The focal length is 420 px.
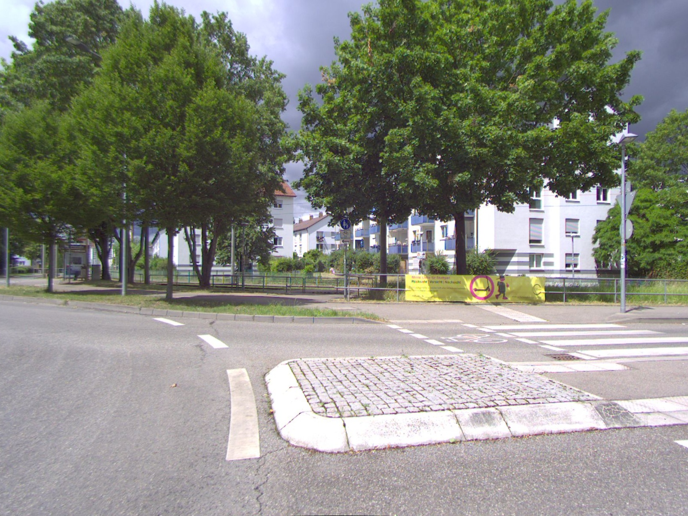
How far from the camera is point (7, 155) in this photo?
14580 millimetres

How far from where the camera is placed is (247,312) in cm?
1112

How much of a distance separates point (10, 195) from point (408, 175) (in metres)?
13.4

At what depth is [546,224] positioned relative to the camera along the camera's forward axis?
114ft

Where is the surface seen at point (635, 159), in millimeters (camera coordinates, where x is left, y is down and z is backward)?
(-22715, -7407, -33107)

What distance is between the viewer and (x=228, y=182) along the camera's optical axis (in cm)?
1259

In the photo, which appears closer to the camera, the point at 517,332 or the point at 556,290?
the point at 517,332

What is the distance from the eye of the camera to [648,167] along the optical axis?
3398 cm

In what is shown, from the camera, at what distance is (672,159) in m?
33.4

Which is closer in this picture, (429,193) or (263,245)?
(429,193)

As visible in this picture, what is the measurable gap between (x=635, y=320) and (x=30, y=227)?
19.8 meters

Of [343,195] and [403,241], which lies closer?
[343,195]

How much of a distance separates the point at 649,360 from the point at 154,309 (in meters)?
11.1

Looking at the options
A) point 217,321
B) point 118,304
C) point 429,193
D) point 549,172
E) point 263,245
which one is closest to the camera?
point 217,321

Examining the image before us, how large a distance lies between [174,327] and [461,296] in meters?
9.47

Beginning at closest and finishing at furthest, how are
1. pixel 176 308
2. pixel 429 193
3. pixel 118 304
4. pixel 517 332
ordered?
1. pixel 517 332
2. pixel 176 308
3. pixel 118 304
4. pixel 429 193

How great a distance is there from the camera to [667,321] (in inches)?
456

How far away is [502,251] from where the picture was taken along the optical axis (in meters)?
33.8

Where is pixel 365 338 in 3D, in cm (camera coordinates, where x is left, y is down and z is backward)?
(-44, 155, -849)

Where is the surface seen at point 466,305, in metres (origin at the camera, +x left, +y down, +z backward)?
(-3.95, 1.46, -13.65)

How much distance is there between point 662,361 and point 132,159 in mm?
13007

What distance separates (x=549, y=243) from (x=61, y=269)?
38238 millimetres

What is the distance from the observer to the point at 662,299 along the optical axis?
15679mm
